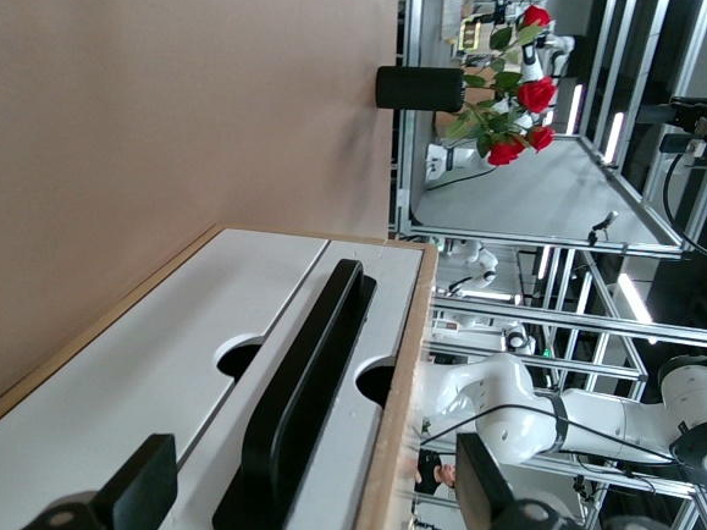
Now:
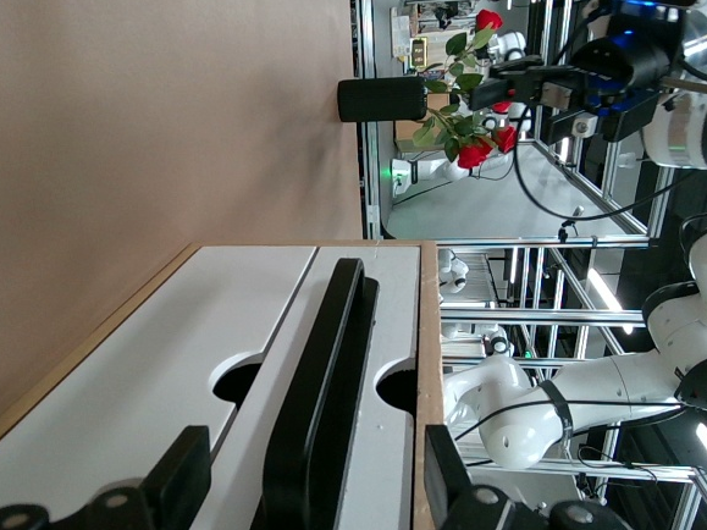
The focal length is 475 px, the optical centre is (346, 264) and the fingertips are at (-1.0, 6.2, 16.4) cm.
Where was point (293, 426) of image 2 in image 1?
[273, 406]
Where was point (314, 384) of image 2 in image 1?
[296, 371]
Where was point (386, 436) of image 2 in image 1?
[355, 422]
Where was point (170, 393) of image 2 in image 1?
[179, 365]
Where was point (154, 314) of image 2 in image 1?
[174, 290]
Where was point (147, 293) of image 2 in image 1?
[170, 269]
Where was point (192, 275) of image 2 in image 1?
[211, 256]
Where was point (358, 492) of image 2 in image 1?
[323, 466]
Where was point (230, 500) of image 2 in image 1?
[218, 460]
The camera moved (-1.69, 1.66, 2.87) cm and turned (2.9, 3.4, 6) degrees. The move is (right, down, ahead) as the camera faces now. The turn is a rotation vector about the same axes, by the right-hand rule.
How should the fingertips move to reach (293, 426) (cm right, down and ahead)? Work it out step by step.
In image 1: (273, 406)
Lens distortion: small
Without the rotation = (273, 406) rotated by (-2.9, -3.4, -6) degrees = (259, 443)
Shift in x = 259 - 293 = -34 px
Pixels from centre = 259 - 346 = -87 px
Depth = (focal length × move right - pixels from centre × move ahead) / shift = (475 × (-1.69) - (-87) × 2.87) / (-34) = (-802.75 - (-249.69)) / (-34) = -553.06 / (-34) = 16.3 cm
Right of the camera = (x - centre x) × depth / focal length = (293 - 346) × 16.3 / 475 = -1.8 cm
Down from the camera = (y - centre y) × depth / focal length = (426 - 264) × 16.3 / 475 = 5.6 cm
From the fingertips = (right, down, depth) - fingertips = (-1.8, 5.6, 16.3) - (-1.0, 6.2, 16.4) = (-0.8, -0.6, -0.1) cm
Would the fingertips close on that exact spot? yes
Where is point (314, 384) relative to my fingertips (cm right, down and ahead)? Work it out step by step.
In image 1: (296, 371)
Lens distortion: small
Without the rotation = (296, 371) rotated by (-2.9, -3.4, -6) degrees = (280, 404)
Shift in x = 280 - 314 = -34 px
Pixels from centre = 280 - 346 = -66 px
Depth = (focal length × move right - pixels from centre × move ahead) / shift = (475 × (-1.69) - (-66) × 2.87) / (-34) = (-802.75 - (-189.42)) / (-34) = -613.33 / (-34) = 18.0 cm
Right of the camera = (x - centre x) × depth / focal length = (314 - 346) × 18.0 / 475 = -1.2 cm
Down from the camera = (y - centre y) × depth / focal length = (384 - 264) × 18.0 / 475 = 4.5 cm
From the fingertips = (right, down, depth) - fingertips = (-1.2, 4.5, 18.0) - (-1.0, 6.2, 16.4) = (-0.2, -1.7, 1.6) cm
Would the fingertips close on that exact spot? no
